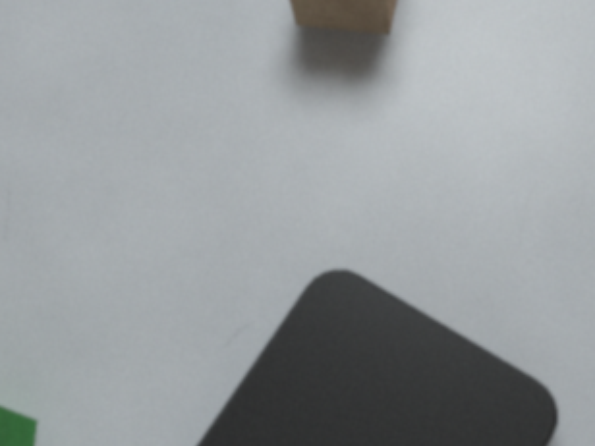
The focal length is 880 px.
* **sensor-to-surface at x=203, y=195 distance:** 27.2 centimetres
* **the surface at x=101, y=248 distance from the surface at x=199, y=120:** 5.1 centimetres
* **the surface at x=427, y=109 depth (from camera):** 27.2 centimetres
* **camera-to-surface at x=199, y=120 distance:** 28.3 centimetres
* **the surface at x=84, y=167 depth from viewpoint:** 28.3 centimetres
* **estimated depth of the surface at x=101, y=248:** 27.1 centimetres
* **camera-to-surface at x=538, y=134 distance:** 26.3 centimetres
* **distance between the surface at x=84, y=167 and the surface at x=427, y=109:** 11.0 centimetres
